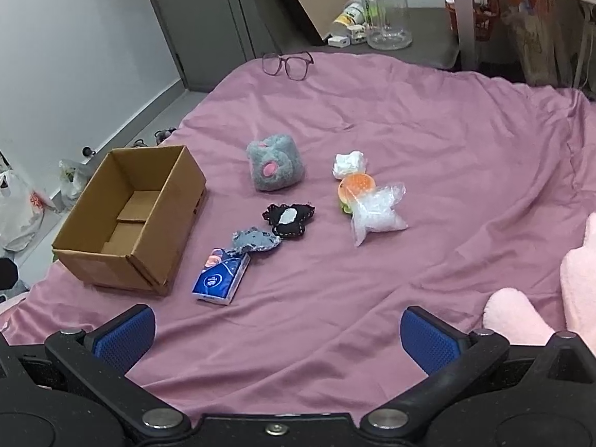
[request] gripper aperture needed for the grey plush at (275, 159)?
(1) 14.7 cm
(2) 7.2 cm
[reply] 2
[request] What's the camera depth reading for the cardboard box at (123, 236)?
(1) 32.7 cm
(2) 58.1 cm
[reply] 2
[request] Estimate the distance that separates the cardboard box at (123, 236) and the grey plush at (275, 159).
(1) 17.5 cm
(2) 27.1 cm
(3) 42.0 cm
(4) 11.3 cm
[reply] 2
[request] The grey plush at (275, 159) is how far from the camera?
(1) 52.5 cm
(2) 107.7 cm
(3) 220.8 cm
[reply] 1
